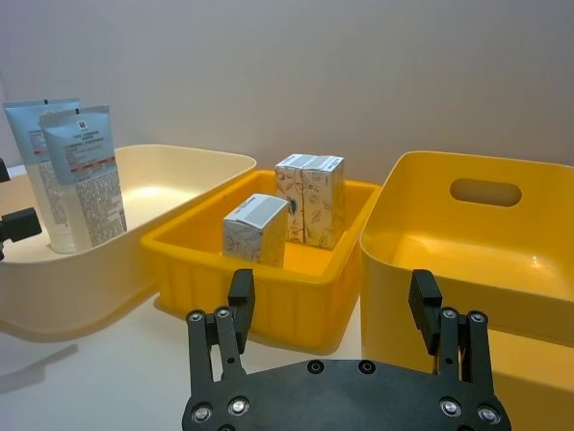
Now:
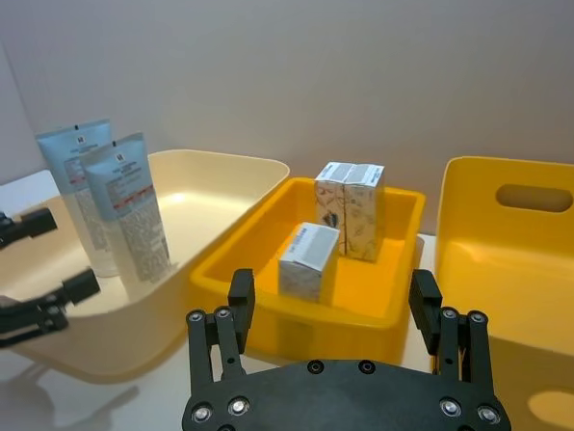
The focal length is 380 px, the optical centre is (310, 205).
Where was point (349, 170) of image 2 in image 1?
[310, 159]
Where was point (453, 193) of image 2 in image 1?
[409, 186]
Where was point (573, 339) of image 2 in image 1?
hidden
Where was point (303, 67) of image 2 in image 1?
[272, 64]
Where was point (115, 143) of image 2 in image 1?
[78, 110]
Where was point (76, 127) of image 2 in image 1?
[46, 102]
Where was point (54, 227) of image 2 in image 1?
[8, 178]
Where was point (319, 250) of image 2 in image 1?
[263, 212]
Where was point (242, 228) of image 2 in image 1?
[200, 206]
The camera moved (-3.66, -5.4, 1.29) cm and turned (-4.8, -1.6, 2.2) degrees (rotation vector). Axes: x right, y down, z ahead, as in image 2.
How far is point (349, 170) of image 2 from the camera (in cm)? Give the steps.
Same point in image 1: (310, 159)
Lens distortion: small
Corrected for the turn = (310, 159) rotated by (4.8, 1.6, -2.2) degrees = (318, 126)
Parallax in y = 126 - 170 = -44 px
Pixels from centre = 126 - 205 = -79 px
Depth = (focal length × move down - pixels from centre × move ahead) / parallax = (380 × (-5.4) - (-79) × 1.29) / (-44) = (-2052 - (-101.91)) / (-44) = -1950.09 / (-44) = 44.3 cm
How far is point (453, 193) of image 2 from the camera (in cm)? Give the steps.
Same point in image 1: (409, 186)
Lens distortion: small
Corrected for the turn = (409, 186) rotated by (4.8, 1.6, -2.2) degrees = (420, 150)
Parallax in y = 150 - 193 = -43 px
Pixels from centre = 150 - 205 = -55 px
Depth = (focal length × move down - pixels from centre × move ahead) / parallax = (380 × (-5.4) - (-55) × 1.29) / (-43) = (-2052 - (-70.95)) / (-43) = -1981.05 / (-43) = 46.1 cm
